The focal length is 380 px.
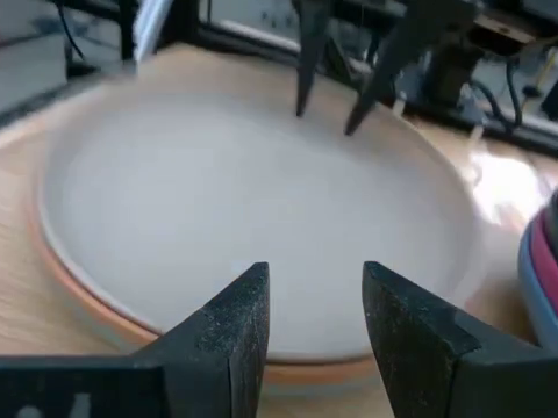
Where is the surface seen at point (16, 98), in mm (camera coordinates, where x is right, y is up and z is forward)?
(-218, 92, 314)

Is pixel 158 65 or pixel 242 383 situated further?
pixel 158 65

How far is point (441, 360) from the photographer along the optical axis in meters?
0.063

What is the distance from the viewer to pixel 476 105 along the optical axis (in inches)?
19.08

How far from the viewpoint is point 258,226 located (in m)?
0.181

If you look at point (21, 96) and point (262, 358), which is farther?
point (21, 96)

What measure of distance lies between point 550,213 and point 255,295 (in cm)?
13.6

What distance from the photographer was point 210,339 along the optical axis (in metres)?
0.063

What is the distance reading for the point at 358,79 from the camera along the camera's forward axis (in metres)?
0.482

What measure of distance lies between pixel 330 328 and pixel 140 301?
7.1 cm

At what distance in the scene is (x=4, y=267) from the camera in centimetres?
14.4

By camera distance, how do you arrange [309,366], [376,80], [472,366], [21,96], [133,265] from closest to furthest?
1. [472,366]
2. [309,366]
3. [133,265]
4. [376,80]
5. [21,96]

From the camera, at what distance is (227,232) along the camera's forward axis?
173 millimetres

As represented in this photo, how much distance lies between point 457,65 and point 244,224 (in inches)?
15.52

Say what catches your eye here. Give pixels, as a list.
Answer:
- peach plate (90, 304)

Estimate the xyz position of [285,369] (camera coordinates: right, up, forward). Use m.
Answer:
(0.002, -0.047, 0.108)

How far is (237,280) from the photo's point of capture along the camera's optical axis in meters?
0.091

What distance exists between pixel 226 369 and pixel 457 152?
1.409ft
